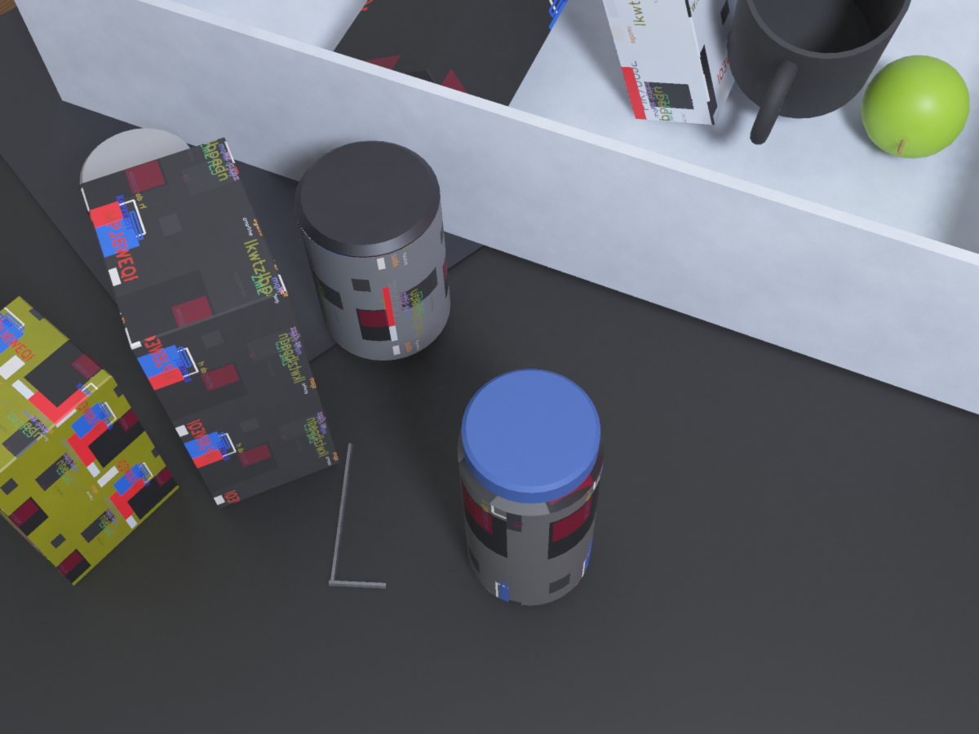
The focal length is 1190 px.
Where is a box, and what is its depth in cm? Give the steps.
Location: (210, 319)
Edge pixels: (133, 351), (289, 300)
Apparent size = √((289 − 133)² + (351 − 300)²) = 164 px
Real size ≈ 6.7 cm
Depth = focal length × real size / apparent size = 1190 × 6.7 / 164 = 48.6 cm
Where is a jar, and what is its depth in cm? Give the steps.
Location: (529, 484)
Edge pixels: (462, 493), (600, 480)
Apparent size = √((600 − 462)² + (493 − 480)²) = 139 px
Real size ≈ 6.0 cm
Depth = focal length × real size / apparent size = 1190 × 6.0 / 139 = 51.4 cm
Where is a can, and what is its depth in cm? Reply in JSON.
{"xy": [375, 248], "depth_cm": 58.6}
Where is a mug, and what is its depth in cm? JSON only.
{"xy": [801, 68], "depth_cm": 64.2}
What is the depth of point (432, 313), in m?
0.66
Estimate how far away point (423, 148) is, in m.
0.66
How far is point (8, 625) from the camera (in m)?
0.61
